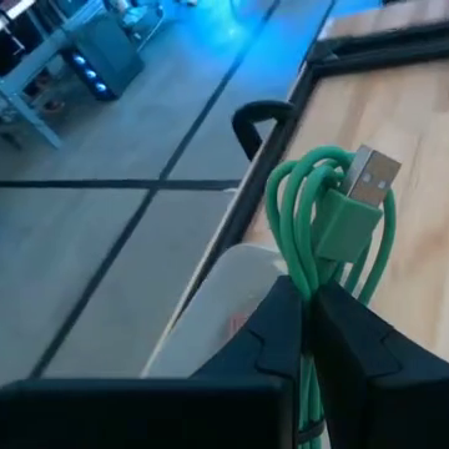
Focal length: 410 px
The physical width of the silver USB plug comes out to 0.5 inches.
